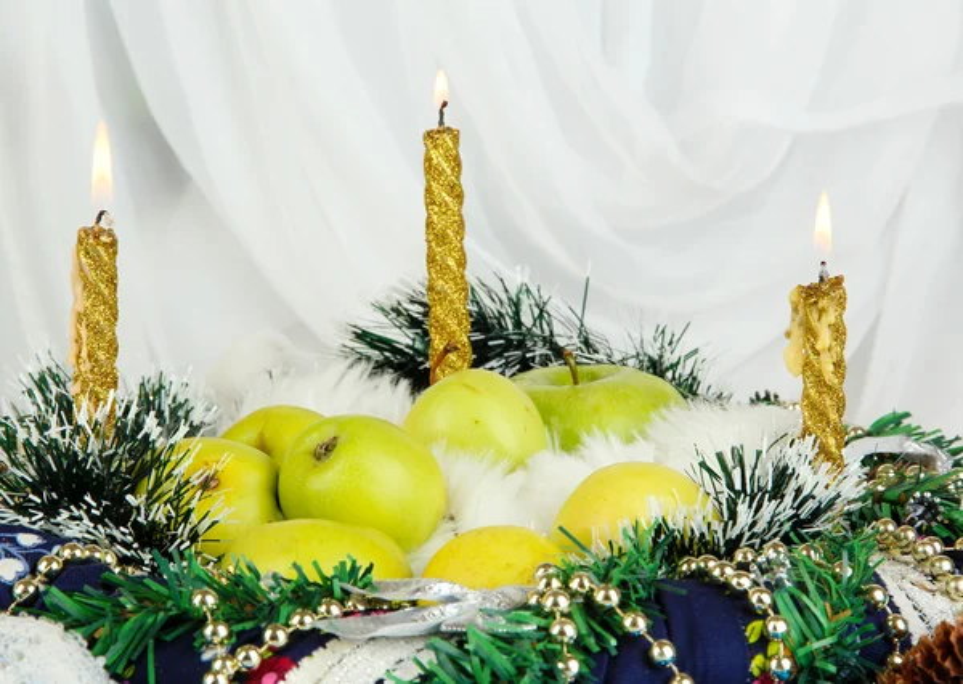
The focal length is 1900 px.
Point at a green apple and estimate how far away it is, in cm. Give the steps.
Pixel: (316, 549)
Opposite edges: (231, 545), (403, 553)
Size in the image = √((403 - 231)² + (553 - 545)²) = 172 px
Actual size ≈ 6.7 cm
Depth = focal length · actual size / size in the image = 1900 · 6.7 / 172 = 74.0 cm
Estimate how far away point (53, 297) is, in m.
1.316
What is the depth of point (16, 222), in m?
1.309
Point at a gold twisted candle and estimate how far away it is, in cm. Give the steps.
Pixel: (446, 246)
Opposite edges: (440, 73), (450, 371)
Size in the image = √((450 - 440)² + (371 - 73)²) = 298 px
Actual size ≈ 14.8 cm
Depth = focal length · actual size / size in the image = 1900 · 14.8 / 298 = 94.4 cm
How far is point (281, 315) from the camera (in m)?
1.398
